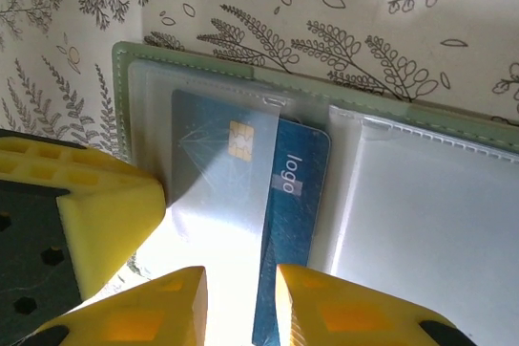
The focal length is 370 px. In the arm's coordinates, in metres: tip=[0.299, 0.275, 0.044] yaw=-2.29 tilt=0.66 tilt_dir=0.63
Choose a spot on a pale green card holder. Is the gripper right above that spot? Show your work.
Pale green card holder: pixel (124, 95)
Spot straight below the gripper: (286, 243)
Offset right in the picture ~ -0.069 m
Offset up in the picture ~ 0.038 m
Picture right, in the arm's axes = (cos(yaw), sin(yaw)) = (cos(-2.29), sin(-2.29)) = (-0.659, -0.752)
Picture up, in the arm's axes = (-sin(yaw), cos(yaw)) = (0.752, -0.659)
Move = offset right * picture right + offset up * picture up = -0.069 * (-0.659, -0.752) + 0.038 * (0.752, -0.659) = (0.074, 0.027) m
Goal = tip + move = (0.299, 0.275) + (0.074, 0.027) = (0.373, 0.302) m
Length of the move = sqrt(0.074**2 + 0.027**2) = 0.079 m
Lined up (within 0.02 m)? 0.079 >= 0.02, so no
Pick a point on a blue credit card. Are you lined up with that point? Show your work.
Blue credit card: pixel (297, 199)
Spot straight below the gripper: (286, 243)
Offset right in the picture ~ 0.002 m
Offset up in the picture ~ 0.015 m
Picture right, in the arm's axes = (cos(yaw), sin(yaw)) = (cos(-2.29), sin(-2.29)) = (-0.659, -0.752)
Picture up, in the arm's axes = (-sin(yaw), cos(yaw)) = (0.752, -0.659)
Move = offset right * picture right + offset up * picture up = 0.002 * (-0.659, -0.752) + 0.015 * (0.752, -0.659) = (0.010, -0.011) m
Goal = tip + move = (0.299, 0.275) + (0.010, -0.011) = (0.309, 0.264) m
Length of the move = sqrt(0.010**2 + (-0.011)**2) = 0.015 m
Lined up (within 0.02 m)? 0.015 < 0.02, so yes
